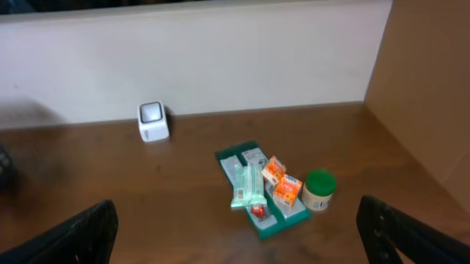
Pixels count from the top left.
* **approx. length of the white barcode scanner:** 5.3in.
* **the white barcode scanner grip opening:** 3.5in.
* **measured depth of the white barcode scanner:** 31.6in.
